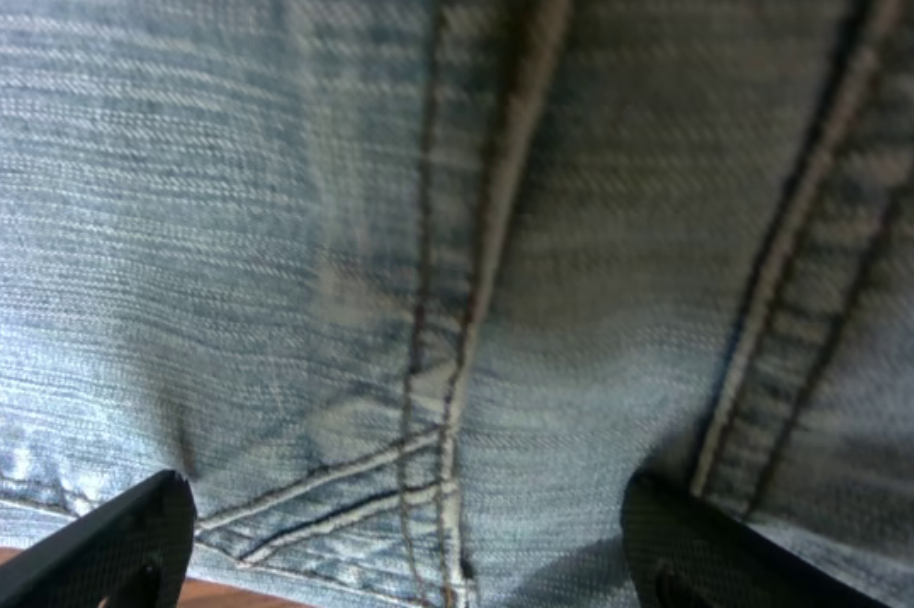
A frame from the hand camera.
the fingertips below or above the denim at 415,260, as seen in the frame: Below
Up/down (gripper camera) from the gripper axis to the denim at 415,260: Up
